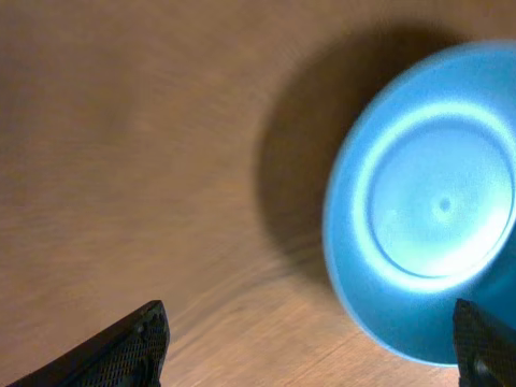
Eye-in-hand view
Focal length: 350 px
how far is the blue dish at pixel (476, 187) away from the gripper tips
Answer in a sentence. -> Distance from the claw tips to the blue dish is estimated at 20.8cm.
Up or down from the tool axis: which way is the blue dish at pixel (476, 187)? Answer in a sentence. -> In the gripper frame, pointing straight at the blue dish at pixel (476, 187) requires the gripper to move down.
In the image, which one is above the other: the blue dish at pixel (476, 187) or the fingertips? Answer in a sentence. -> The blue dish at pixel (476, 187) appears above the fingertips in the image.
